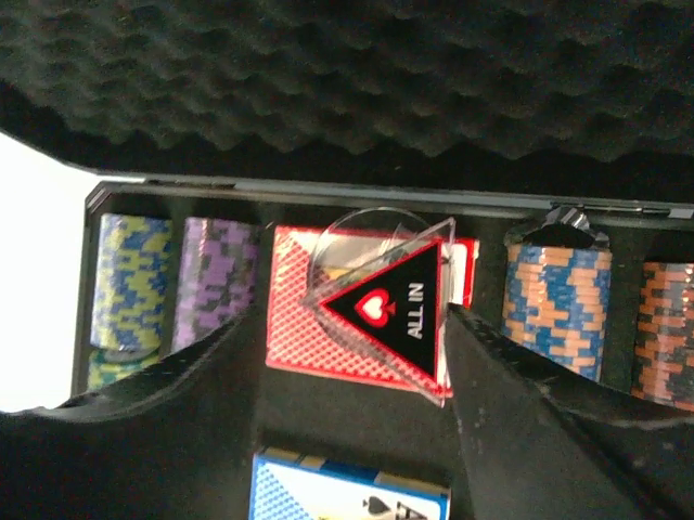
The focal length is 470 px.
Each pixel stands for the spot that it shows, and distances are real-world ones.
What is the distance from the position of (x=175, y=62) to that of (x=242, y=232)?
0.254 feet

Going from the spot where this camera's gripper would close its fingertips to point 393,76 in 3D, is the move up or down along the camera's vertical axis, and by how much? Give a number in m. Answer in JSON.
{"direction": "up", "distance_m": 0.081}

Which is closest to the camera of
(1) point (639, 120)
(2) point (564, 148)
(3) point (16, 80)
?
(1) point (639, 120)

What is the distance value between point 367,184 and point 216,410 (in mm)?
137

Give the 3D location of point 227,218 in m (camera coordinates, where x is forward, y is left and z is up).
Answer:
(0.232, 0.059, 0.021)

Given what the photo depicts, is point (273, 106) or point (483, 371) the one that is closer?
point (483, 371)

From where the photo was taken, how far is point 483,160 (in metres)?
0.190

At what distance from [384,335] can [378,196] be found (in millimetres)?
65

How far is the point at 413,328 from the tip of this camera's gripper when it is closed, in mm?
38

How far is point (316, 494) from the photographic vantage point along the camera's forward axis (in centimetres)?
20.6

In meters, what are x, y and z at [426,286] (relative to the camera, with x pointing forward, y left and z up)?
(0.177, -0.030, -0.010)

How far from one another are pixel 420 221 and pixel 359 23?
0.258 feet

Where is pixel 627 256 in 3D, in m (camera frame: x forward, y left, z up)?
(0.179, -0.110, 0.001)

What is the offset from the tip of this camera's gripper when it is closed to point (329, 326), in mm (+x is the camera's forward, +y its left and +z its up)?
(46, 10, -10)

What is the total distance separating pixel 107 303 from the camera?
9.21 inches

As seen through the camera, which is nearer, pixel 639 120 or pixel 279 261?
pixel 639 120

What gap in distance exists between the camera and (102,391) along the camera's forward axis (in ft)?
0.270

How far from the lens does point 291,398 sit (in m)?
0.220

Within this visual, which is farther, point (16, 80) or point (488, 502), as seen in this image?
point (16, 80)

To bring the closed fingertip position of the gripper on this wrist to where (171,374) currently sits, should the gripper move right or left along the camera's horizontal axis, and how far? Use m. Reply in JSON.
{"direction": "left", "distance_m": 0.036}

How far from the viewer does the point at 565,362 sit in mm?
170

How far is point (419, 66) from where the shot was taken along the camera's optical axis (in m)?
0.152

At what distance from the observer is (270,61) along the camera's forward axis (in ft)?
0.537

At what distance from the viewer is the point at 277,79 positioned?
172 millimetres

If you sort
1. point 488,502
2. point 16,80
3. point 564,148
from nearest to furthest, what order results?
point 488,502 < point 564,148 < point 16,80

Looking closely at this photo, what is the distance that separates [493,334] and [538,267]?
0.073m
